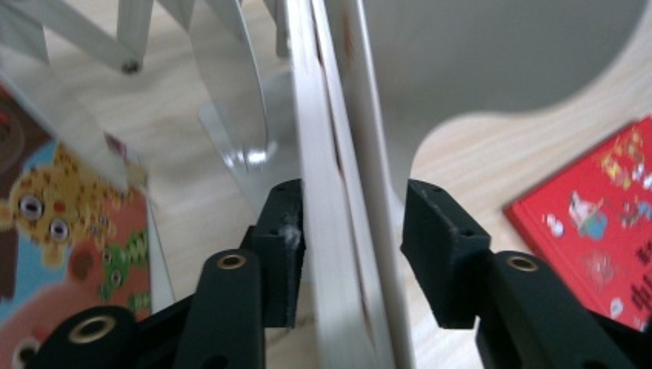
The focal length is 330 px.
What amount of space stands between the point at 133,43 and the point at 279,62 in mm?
101

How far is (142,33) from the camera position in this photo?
0.546ft

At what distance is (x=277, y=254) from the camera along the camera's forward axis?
0.075 m

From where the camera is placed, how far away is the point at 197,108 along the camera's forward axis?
0.221 meters

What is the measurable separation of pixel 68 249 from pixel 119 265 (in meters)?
0.028

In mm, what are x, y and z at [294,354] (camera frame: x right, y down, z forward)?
(-17, 91, 178)

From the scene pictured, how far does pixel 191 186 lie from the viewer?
20.1 cm

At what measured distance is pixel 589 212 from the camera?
0.758 feet

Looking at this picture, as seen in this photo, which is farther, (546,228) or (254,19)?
(254,19)

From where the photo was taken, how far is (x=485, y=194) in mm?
234

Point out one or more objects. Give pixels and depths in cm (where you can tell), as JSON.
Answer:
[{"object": "rack", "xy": [232, 116]}, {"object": "red book", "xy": [600, 216], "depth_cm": 23.2}]

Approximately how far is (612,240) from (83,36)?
0.332 m

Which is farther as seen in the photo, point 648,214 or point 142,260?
point 648,214

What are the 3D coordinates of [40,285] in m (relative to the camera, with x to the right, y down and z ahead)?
(-0.102, 0.036, 0.118)

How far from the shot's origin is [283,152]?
21.9 cm

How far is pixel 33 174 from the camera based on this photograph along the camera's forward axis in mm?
126

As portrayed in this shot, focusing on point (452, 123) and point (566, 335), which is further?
point (452, 123)

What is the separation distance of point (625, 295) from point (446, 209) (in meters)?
0.215
